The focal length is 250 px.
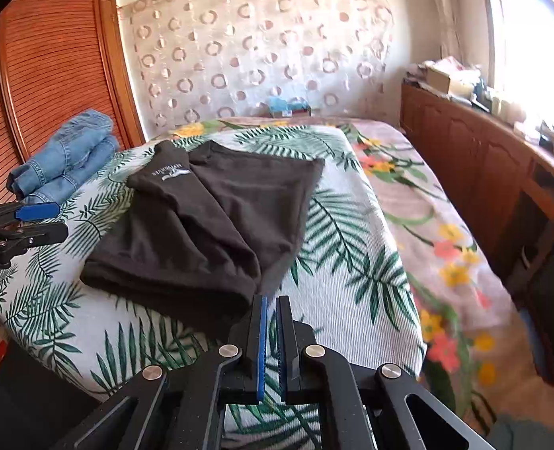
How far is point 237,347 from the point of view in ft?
0.248

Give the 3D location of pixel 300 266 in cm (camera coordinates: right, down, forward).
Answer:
(1.7, 3.1, 18.3)

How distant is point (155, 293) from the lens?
0.165 meters

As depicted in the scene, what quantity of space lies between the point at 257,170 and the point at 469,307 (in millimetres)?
457

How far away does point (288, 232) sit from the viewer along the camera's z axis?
20.7 centimetres

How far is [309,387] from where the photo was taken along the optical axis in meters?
0.062

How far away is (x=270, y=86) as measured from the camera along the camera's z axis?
1728mm

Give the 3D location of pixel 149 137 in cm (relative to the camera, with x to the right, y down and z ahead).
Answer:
(-118.1, -83.6, 202.2)

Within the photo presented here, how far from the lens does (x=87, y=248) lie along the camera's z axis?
20.7cm

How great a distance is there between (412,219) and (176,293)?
0.601 meters

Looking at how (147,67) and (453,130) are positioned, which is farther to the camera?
(147,67)

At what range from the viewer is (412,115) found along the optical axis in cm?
152.3

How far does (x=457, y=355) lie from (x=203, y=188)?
458 mm

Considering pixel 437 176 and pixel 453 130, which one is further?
pixel 437 176

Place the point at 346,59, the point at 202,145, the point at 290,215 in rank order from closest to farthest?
the point at 290,215 < the point at 202,145 < the point at 346,59

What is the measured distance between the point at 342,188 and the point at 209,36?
1.950m

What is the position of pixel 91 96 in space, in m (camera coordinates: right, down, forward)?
(-0.868, -0.637, 0.819)

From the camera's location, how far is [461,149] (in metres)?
1.050

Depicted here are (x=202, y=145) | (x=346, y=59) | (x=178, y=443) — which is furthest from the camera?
(x=346, y=59)

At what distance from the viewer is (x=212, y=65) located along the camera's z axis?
161.7cm

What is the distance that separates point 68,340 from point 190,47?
82.71 inches

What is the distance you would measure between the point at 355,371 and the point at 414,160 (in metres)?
0.979

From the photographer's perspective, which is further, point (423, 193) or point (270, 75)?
point (270, 75)
